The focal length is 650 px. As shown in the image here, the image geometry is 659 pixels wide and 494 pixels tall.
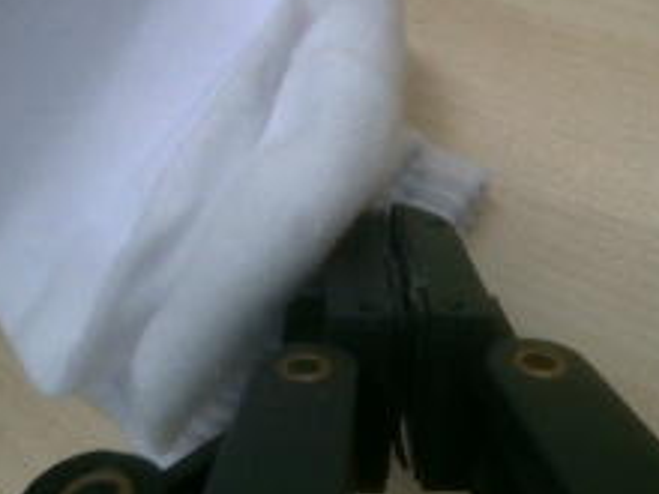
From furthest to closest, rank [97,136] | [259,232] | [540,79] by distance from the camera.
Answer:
[540,79] → [97,136] → [259,232]

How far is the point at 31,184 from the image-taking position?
0.318 feet

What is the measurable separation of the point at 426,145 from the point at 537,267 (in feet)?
0.095

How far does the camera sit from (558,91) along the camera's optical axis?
0.117m

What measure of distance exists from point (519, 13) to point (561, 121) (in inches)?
0.90

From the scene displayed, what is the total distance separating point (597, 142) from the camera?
114mm

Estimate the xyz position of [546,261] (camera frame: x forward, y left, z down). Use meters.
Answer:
(0.114, -0.038, 0.003)

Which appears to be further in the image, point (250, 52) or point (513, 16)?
point (513, 16)

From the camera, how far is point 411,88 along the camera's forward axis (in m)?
0.125

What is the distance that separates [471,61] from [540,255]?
3.9cm

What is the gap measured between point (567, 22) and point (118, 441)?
11.7 cm

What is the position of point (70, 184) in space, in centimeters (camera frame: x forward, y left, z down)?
(9.6, 3.9, -0.9)

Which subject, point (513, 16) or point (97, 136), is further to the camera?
point (513, 16)

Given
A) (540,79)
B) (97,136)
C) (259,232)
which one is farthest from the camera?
(540,79)

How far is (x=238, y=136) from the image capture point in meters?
0.089

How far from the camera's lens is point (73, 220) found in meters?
0.096

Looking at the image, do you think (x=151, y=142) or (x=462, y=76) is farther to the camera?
(x=462, y=76)

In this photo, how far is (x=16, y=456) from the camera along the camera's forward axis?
0.136m

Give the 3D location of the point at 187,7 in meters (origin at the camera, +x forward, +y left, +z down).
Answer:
(0.093, 0.021, -0.035)

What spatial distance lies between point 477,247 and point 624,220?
2.5cm

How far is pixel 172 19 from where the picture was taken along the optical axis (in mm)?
94

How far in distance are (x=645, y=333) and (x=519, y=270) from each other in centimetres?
2.2

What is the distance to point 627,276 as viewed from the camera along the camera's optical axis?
4.33 inches
